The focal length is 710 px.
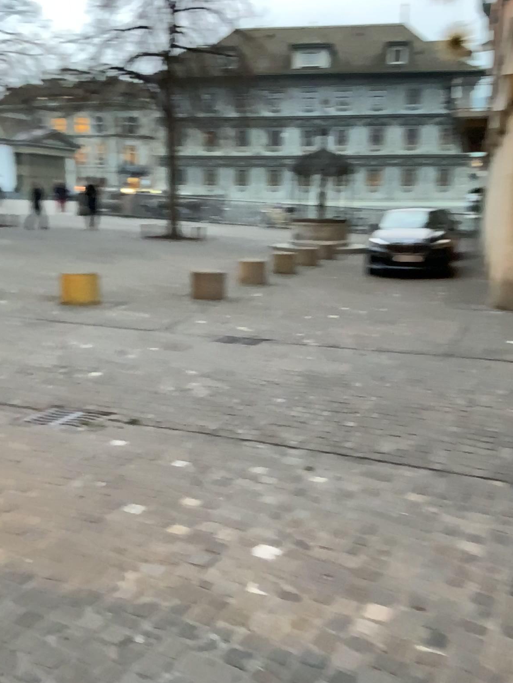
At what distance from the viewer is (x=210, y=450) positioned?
13.1 feet

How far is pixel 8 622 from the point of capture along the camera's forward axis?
2.29 m

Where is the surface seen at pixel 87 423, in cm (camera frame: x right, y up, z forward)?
(-106, -52, 444)

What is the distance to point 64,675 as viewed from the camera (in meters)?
2.03

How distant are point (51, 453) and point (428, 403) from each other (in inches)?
98.4

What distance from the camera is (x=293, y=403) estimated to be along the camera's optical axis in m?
4.87

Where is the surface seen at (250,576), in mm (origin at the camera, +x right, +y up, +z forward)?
(-23, -865, 2607)

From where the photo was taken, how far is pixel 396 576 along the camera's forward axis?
263 cm

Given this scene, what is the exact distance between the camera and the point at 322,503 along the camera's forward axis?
329 cm

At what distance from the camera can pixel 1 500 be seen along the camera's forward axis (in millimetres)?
3265

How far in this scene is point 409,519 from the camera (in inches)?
123

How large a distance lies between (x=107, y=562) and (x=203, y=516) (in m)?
0.55

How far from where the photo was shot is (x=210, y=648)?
2160 mm

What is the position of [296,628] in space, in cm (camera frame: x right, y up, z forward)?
(13, -93, 228)
